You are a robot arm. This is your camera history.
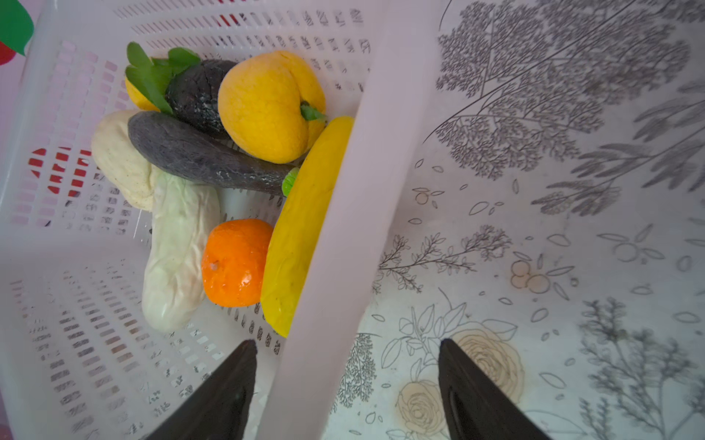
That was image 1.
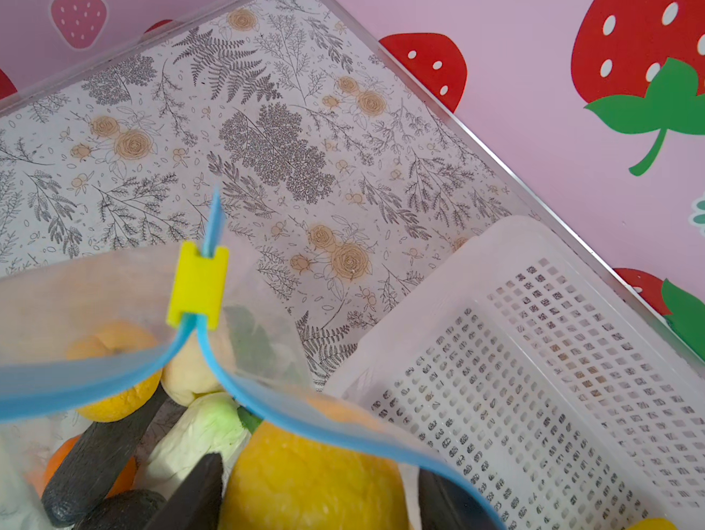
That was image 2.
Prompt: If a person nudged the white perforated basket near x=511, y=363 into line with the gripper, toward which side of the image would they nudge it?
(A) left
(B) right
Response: A

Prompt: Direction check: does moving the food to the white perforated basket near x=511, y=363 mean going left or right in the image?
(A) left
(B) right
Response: B

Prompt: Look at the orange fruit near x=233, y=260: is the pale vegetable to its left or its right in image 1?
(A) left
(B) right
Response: A

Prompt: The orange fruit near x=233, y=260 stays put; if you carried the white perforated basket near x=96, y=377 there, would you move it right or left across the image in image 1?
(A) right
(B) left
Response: A

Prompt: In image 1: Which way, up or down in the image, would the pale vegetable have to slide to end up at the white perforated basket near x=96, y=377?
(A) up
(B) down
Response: B

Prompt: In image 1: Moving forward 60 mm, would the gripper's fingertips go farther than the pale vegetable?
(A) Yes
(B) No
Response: B

